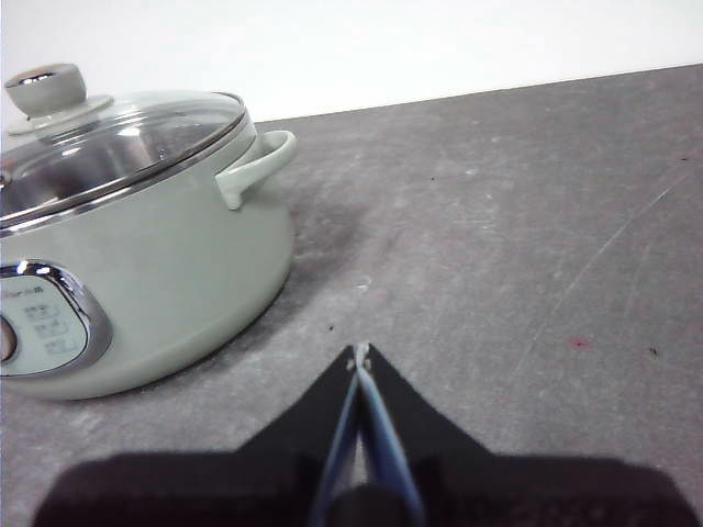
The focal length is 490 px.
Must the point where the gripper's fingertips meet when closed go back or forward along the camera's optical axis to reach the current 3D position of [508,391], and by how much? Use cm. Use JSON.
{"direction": "forward", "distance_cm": 13.7}

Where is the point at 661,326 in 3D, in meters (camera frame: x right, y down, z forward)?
(0.173, 0.037, 0.286)

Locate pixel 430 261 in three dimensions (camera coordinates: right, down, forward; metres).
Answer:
(0.056, 0.000, 0.393)

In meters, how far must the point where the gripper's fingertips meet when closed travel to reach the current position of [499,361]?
0.179

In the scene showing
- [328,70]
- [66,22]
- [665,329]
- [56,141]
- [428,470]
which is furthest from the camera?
[66,22]

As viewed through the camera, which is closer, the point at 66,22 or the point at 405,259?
the point at 405,259

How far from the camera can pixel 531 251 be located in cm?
37.3

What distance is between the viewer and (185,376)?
33.9cm

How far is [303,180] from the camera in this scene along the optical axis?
593 mm

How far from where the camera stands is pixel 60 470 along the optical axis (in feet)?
0.950

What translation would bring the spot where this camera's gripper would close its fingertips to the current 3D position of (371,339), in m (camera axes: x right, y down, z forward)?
(0.008, 0.026, 0.195)

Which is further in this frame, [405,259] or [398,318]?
[405,259]

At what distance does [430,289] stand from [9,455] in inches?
11.55

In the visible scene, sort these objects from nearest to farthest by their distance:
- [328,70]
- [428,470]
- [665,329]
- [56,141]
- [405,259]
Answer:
1. [428,470]
2. [665,329]
3. [56,141]
4. [405,259]
5. [328,70]

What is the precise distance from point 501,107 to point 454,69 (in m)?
0.114

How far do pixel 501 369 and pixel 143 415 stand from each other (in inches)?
8.77

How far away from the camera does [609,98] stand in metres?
0.599

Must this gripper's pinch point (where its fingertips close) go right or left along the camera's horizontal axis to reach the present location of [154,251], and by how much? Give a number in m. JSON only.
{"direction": "left", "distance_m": 0.117}

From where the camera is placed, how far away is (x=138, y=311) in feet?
0.944

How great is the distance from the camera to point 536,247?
37.7 cm

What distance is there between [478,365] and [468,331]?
0.099ft

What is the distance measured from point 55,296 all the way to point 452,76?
62.6 cm

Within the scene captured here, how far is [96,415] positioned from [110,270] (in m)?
0.113

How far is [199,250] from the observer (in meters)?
0.300

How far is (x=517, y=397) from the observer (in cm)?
26.6

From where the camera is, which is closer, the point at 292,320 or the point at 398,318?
the point at 398,318

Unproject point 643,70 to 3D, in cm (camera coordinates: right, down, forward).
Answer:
(37.4, -25.3, 65.8)
